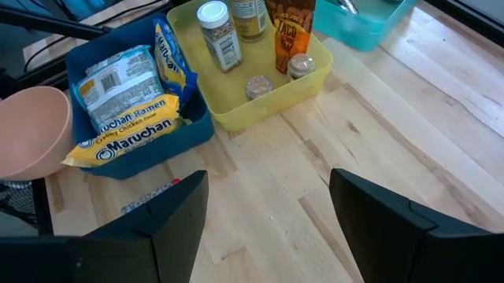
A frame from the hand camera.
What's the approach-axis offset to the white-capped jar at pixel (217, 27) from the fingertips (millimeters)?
305 mm.

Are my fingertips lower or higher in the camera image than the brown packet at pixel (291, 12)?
Lower.

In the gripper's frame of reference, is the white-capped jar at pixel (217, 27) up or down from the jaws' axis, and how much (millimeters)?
Up by 77 mm.

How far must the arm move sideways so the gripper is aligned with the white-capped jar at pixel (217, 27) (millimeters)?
Left by 59 mm.

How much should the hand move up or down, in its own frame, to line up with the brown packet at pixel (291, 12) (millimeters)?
Up by 96 mm.

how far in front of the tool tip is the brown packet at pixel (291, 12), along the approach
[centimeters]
29.0 cm.

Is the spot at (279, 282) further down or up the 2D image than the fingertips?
Down.

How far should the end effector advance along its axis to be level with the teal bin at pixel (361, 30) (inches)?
13.3 in.

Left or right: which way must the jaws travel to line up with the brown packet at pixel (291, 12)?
Right.

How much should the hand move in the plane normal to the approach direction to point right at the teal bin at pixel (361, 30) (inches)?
Right by 6.3 in, then up by 3.0 in.

